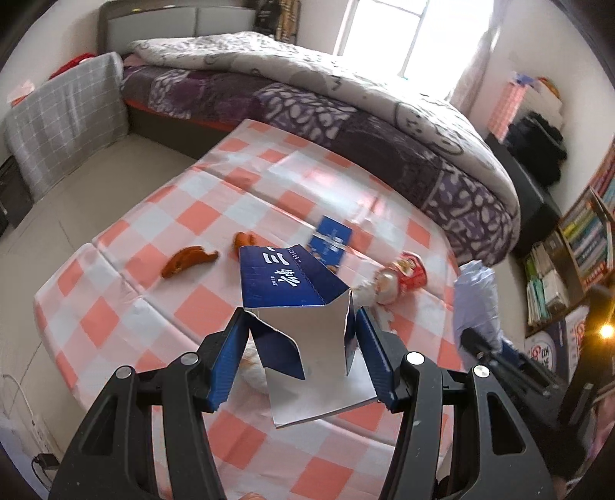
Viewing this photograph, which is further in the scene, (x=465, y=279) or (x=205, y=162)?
(x=205, y=162)

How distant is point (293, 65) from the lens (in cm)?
56.9

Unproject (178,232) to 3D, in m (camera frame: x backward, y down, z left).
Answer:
(-0.332, -0.035, 0.192)

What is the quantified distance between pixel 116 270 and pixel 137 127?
112.1cm

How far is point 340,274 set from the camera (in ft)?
1.15

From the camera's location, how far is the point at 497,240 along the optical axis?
0.46 metres

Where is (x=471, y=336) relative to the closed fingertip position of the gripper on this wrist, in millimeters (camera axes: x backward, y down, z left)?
(-38, 40, -156)

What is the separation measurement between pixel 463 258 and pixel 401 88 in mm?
1018

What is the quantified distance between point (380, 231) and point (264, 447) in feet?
1.25

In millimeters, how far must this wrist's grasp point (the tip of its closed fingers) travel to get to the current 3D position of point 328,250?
222

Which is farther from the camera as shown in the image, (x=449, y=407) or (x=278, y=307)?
(x=449, y=407)

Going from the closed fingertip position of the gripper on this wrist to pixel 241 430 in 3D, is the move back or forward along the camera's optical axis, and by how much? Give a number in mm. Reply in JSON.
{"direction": "forward", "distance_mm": 72}

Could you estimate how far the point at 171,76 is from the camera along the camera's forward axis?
0.64 m

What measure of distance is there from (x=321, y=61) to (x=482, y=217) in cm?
119.2

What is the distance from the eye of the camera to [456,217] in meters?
0.50

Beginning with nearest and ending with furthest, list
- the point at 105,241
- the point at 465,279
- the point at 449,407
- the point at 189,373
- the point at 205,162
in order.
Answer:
the point at 189,373
the point at 465,279
the point at 449,407
the point at 105,241
the point at 205,162

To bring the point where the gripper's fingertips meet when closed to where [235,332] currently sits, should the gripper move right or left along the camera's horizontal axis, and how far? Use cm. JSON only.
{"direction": "left", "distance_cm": 2.7}

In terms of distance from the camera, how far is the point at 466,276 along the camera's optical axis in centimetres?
18.8

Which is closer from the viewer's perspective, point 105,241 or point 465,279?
point 465,279

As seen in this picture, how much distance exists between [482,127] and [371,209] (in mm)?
2418

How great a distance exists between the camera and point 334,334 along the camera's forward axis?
0.343 feet

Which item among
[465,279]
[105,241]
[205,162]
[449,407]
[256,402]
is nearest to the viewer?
[465,279]

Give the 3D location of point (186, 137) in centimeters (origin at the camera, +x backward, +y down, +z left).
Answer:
(-78.7, -47.4, 46.9)

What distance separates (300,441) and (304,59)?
3.236ft

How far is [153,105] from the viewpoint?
70.3 cm

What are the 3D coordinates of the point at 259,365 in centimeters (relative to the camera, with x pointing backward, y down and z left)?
(-22.9, 11.7, 4.6)

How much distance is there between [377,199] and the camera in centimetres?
47.1
